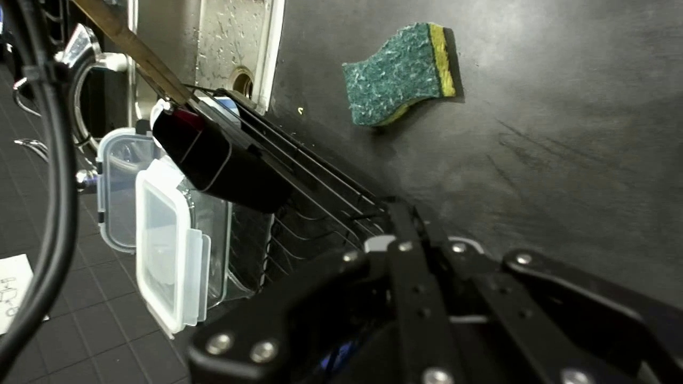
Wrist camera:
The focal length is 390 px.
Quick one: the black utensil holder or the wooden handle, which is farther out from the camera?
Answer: black utensil holder
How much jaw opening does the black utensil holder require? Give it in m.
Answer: 0.054
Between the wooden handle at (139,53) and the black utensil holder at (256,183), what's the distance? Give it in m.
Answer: 0.146
